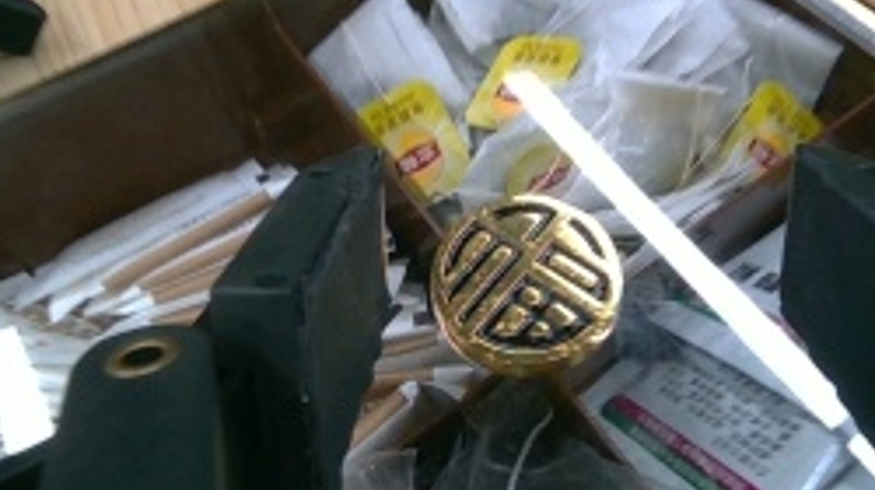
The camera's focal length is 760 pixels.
the gold knob at (530, 288) grip opening: 3cm.
